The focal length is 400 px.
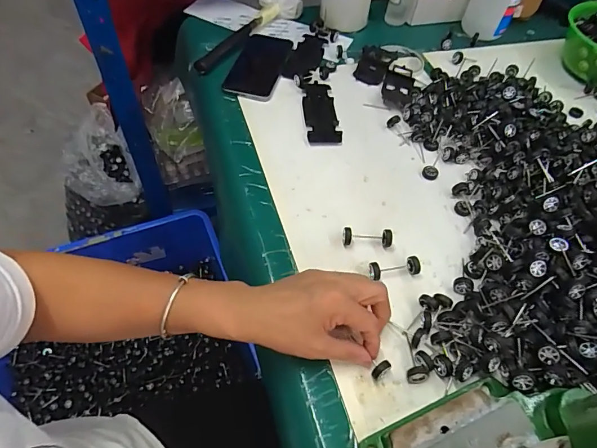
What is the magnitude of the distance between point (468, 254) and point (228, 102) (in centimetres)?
39.4

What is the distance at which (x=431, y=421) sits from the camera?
32.0 cm

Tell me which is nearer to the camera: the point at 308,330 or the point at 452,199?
the point at 308,330

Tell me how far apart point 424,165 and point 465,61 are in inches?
10.69

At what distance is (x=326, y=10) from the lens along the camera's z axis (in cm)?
69.4

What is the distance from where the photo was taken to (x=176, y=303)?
341 mm

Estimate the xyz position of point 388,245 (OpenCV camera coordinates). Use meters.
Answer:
(0.102, 0.024, 0.447)

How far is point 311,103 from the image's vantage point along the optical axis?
1.907 feet

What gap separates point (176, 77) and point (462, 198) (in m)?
0.64

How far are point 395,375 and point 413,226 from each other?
0.589 ft

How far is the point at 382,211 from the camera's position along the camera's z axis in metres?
0.48

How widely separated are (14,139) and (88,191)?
0.78 meters

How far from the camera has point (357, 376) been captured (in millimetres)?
366

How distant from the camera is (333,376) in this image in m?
0.37

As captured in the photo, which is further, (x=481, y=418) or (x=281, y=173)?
(x=281, y=173)

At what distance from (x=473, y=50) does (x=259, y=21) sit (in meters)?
0.39

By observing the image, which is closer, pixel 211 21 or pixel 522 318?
pixel 522 318

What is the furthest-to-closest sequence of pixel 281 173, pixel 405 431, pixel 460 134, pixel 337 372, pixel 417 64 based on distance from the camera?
pixel 417 64
pixel 460 134
pixel 281 173
pixel 337 372
pixel 405 431

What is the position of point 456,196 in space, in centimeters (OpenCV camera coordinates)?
(20.0, -3.5, 50.0)

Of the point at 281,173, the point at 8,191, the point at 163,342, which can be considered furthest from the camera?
the point at 8,191

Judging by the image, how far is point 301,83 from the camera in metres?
0.61

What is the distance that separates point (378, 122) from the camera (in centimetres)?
57.5

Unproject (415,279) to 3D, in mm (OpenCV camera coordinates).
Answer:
(127, 60, 430)
